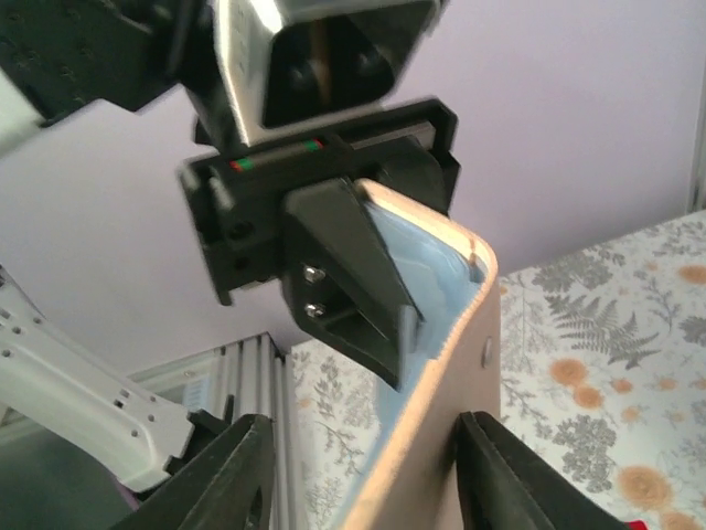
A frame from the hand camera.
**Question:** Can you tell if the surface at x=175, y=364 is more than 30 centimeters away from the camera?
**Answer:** yep

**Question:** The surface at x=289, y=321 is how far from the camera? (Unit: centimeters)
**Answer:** 75.0 centimeters

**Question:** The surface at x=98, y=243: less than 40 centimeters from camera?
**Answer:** nope

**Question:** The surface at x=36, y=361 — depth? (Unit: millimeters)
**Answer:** 345 millimeters

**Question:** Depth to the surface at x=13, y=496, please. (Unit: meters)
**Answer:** 0.618 meters

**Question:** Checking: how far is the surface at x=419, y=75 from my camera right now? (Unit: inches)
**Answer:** 23.1 inches

